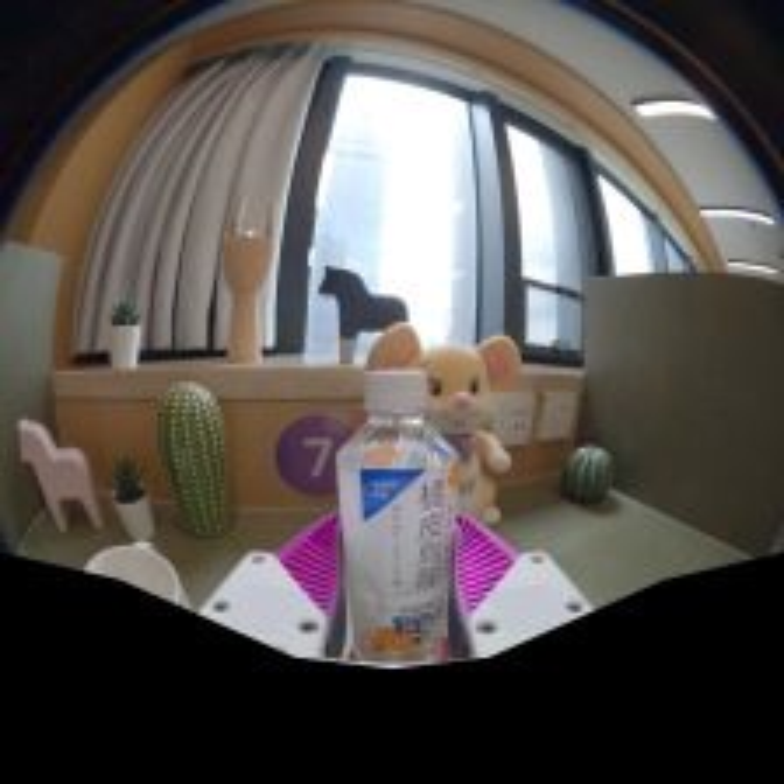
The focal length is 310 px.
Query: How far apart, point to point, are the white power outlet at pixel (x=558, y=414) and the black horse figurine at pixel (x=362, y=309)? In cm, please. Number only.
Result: 39.4
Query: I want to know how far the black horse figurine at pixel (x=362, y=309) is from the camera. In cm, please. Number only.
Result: 45.6
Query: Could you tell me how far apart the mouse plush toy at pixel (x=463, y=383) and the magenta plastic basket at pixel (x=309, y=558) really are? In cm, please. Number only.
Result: 27.7
